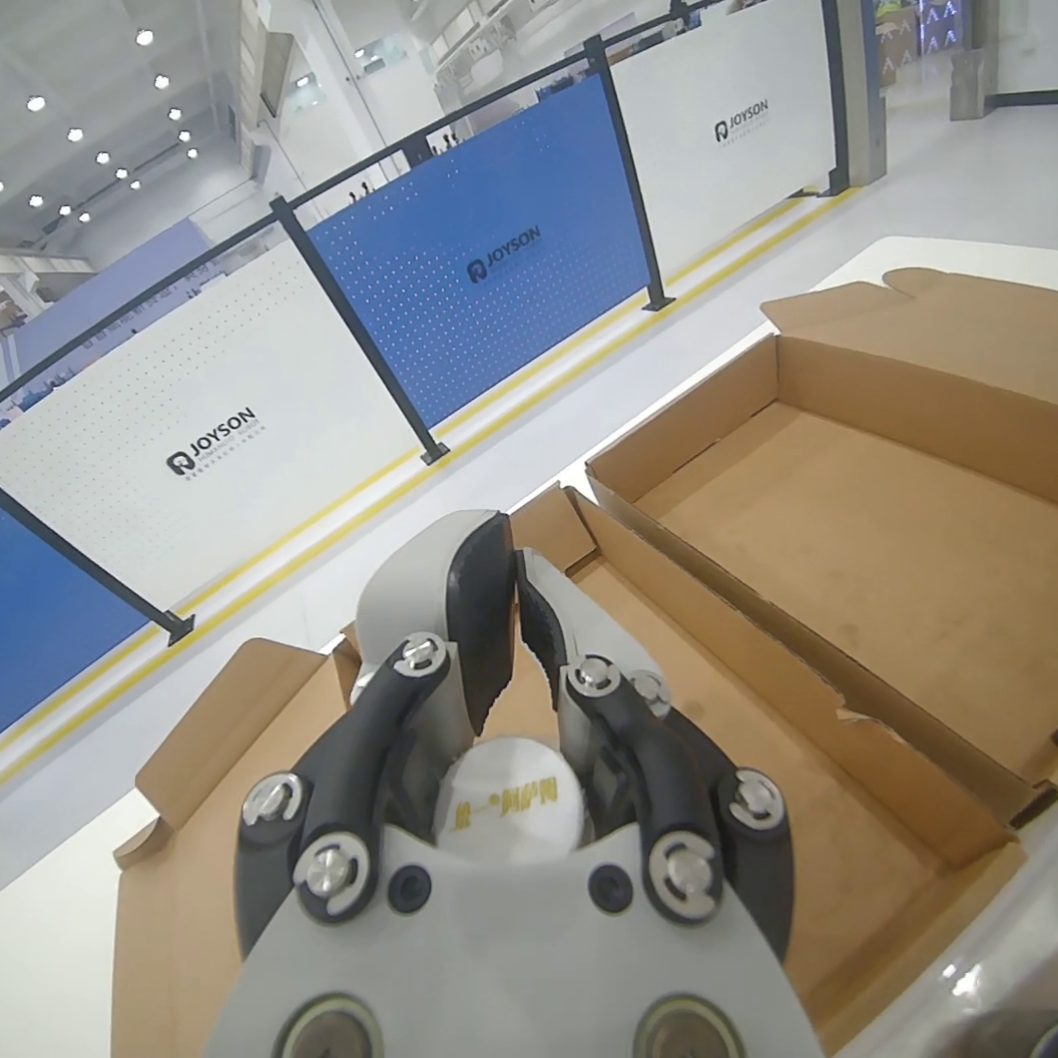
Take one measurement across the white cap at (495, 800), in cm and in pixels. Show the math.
Physical size: about 2.8 cm
Edge pixels: (438, 800), (583, 800)
Size in pixels = 583 - 438 = 145 px
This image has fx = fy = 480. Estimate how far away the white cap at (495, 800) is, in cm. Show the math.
Depth = focal length * physical size / size in pixels = 480 * 2.8 / 145 = 9.3 cm
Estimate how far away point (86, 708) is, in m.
2.056
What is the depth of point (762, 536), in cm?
35.2
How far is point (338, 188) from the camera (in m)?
1.904
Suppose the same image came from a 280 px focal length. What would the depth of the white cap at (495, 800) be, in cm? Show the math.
Depth = focal length * physical size / size in pixels = 280 * 2.8 / 145 = 5.4 cm
